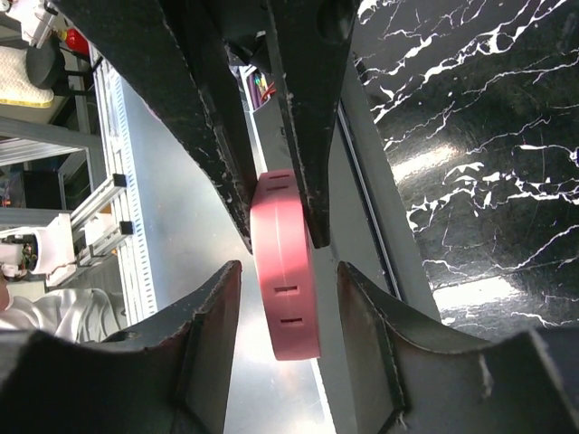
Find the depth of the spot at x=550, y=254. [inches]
It's 12 inches away.
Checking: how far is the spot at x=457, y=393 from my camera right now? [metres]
It's 0.05 metres away.
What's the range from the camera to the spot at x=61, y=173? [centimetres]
About 263 centimetres from the camera.
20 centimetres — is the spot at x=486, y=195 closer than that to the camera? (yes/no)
No
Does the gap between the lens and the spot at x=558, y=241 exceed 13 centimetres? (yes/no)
Yes
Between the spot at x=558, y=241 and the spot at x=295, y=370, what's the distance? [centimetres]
Approximately 33 centimetres.
